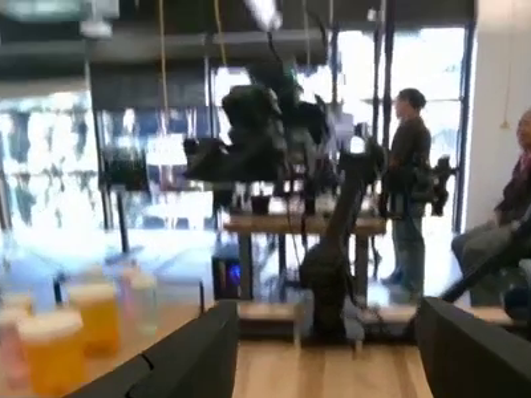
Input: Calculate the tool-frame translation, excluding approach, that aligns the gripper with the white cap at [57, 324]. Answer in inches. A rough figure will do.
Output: 7 inches left, 5 inches down
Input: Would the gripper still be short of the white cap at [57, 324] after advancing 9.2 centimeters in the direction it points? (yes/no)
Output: Yes
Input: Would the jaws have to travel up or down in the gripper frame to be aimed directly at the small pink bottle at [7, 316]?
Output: Down
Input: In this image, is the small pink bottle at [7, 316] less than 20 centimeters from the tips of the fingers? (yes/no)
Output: No
